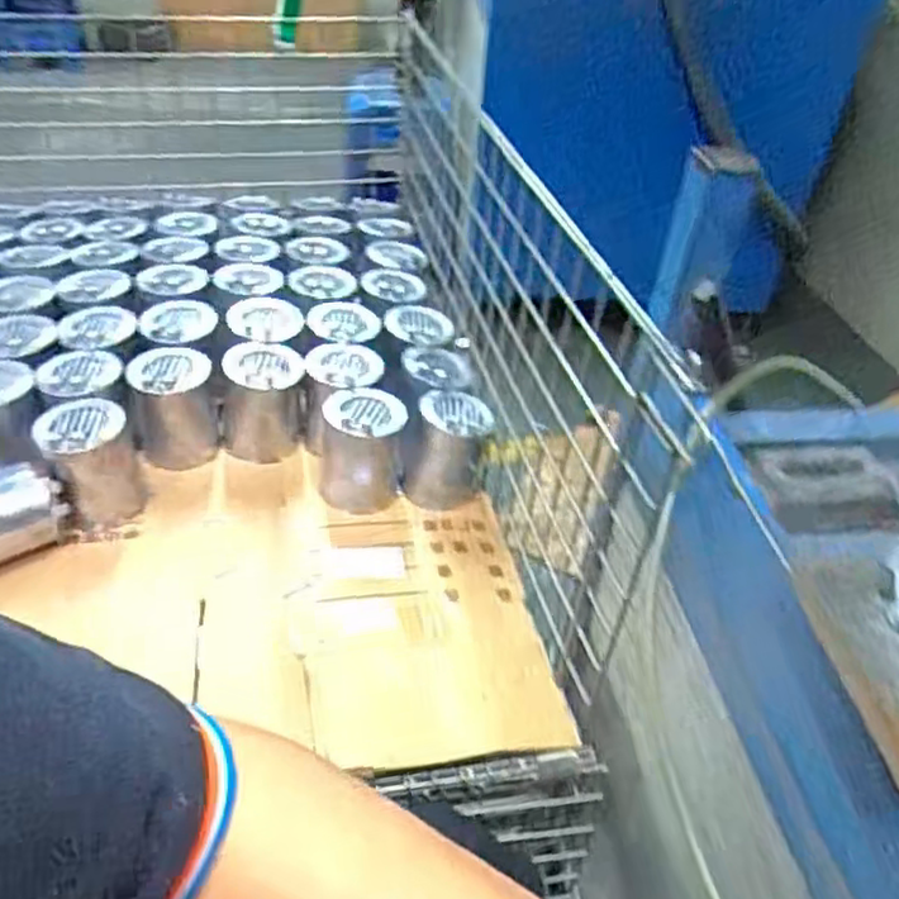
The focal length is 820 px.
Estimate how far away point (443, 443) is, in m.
0.90
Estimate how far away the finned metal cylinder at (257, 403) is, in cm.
97.1
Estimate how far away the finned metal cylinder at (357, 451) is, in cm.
91.3
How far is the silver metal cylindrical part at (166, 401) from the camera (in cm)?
95.1
